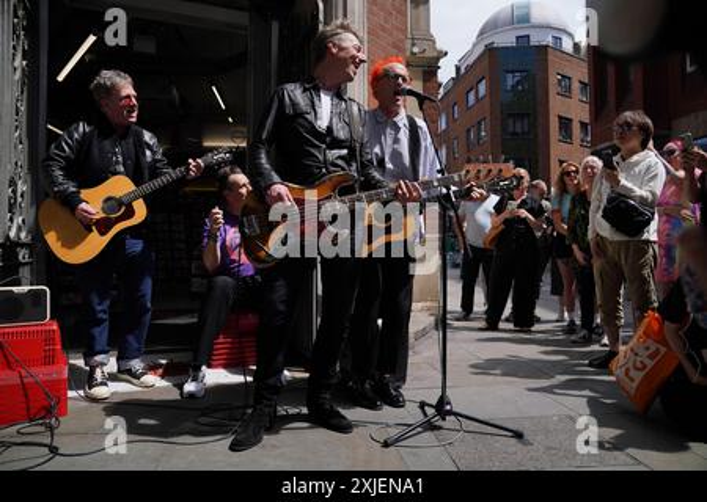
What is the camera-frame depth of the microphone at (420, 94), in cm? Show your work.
Edges: (399, 89), (436, 98)
Physical size parallel to the image plane ≈ 22.9 cm
Apparent size = √((436 - 399)² + (98 - 89)²) = 38 px
Focal length ≈ 540 px
Distance = focal length · physical size / apparent size = 540 · 22.9 / 38 = 325.4 cm
